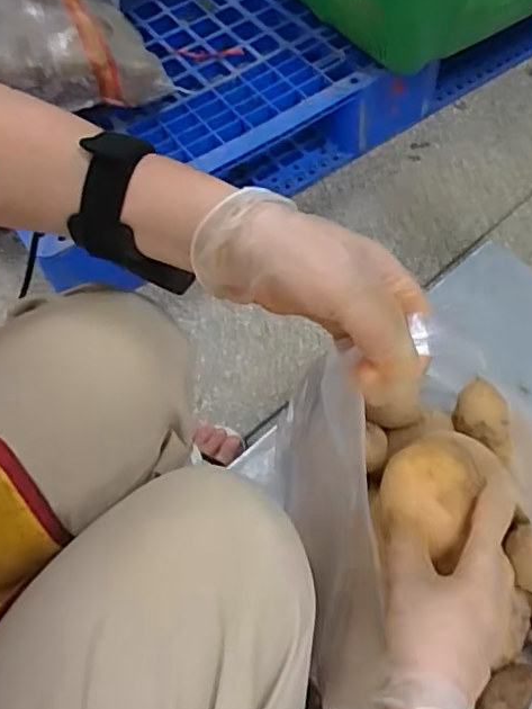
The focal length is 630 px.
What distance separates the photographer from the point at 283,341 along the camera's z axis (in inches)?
34.16

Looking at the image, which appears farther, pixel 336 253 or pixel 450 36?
pixel 450 36

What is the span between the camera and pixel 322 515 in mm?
509

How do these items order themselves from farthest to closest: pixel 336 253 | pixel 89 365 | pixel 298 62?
pixel 298 62
pixel 89 365
pixel 336 253

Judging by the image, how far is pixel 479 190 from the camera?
94.8 cm

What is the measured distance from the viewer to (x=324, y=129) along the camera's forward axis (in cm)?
94.6

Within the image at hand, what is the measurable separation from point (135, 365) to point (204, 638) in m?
0.138

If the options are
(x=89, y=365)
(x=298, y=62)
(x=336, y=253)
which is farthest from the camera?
(x=298, y=62)

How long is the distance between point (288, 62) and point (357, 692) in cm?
82.9

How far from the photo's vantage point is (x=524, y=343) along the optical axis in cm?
71.8

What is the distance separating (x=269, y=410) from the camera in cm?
84.0

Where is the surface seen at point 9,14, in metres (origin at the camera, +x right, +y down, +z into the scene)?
(-0.311, -0.415, 0.731)

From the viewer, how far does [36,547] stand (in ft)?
1.210

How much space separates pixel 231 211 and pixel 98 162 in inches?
2.79

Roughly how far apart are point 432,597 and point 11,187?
32.9cm

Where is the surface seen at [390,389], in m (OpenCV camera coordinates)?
(0.064, 0.016, 0.326)

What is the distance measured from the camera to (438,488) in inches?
17.95

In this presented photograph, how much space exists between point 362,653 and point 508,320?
416 mm

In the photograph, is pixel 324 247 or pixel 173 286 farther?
pixel 173 286

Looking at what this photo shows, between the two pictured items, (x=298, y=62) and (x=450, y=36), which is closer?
(x=450, y=36)

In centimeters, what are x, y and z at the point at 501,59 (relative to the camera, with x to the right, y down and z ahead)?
(42.9, -54.0, 107.1)

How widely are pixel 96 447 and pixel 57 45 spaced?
631 mm

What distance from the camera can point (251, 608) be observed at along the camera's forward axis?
30.9 centimetres
